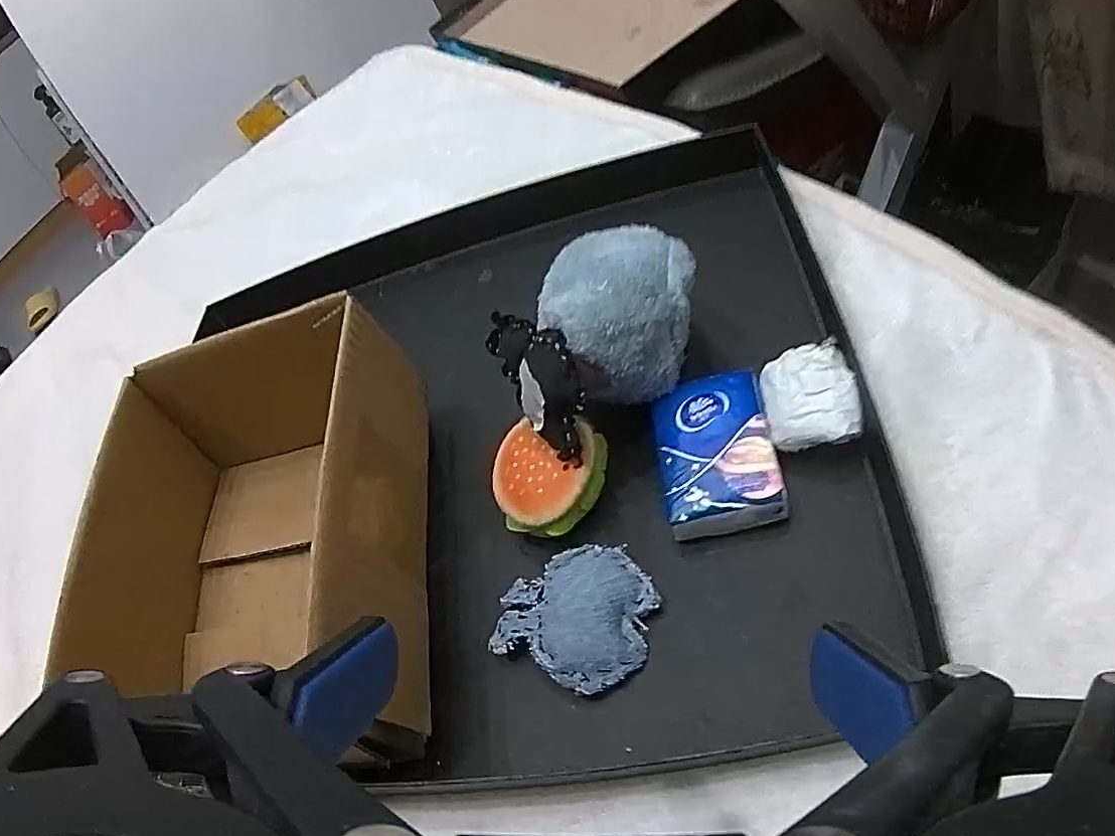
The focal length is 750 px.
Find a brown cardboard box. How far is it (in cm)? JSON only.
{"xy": [255, 504], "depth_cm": 40.2}
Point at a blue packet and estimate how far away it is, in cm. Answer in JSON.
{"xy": [719, 459], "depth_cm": 32.6}
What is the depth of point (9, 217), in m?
2.060
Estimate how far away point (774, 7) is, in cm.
58.8
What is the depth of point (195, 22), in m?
1.285
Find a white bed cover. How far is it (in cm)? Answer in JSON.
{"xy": [1104, 517], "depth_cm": 27.0}
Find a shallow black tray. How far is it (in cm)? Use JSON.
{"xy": [724, 690], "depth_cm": 29.0}
